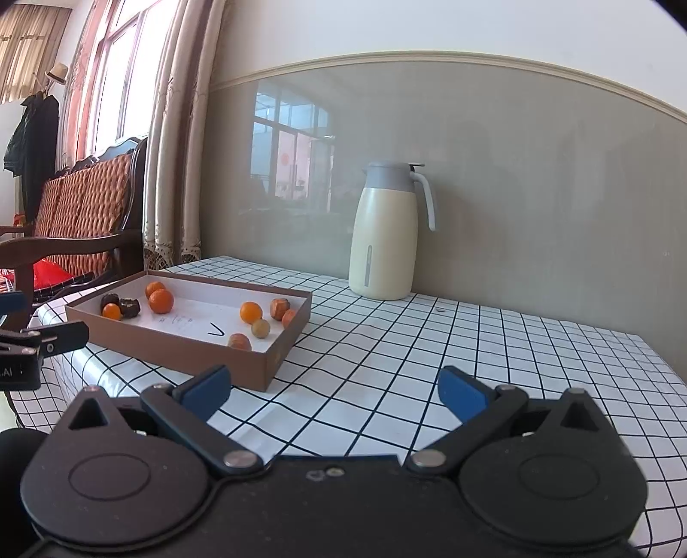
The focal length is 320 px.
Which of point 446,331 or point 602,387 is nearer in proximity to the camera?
point 602,387

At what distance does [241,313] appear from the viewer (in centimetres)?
46.7

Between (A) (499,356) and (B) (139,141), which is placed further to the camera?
(B) (139,141)

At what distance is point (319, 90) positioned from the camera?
0.709 m

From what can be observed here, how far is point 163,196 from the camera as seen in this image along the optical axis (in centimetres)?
81.9

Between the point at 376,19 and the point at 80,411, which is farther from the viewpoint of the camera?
the point at 376,19

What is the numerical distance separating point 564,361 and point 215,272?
75.0 centimetres

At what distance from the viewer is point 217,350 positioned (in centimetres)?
31.1

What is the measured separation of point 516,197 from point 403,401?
516mm

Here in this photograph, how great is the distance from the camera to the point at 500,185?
1.939 feet

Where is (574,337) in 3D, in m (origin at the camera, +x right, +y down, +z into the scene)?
(0.458, 0.086, 0.492)

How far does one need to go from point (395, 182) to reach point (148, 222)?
745mm

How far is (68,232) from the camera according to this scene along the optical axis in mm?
1119

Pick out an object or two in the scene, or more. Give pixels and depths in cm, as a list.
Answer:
- table (429,343): 46.3 cm

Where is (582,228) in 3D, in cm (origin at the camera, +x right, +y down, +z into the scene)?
(52.7, -13.9, 52.9)

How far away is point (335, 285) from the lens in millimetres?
714

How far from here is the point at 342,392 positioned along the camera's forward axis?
0.332 meters

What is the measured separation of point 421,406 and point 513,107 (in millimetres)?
636
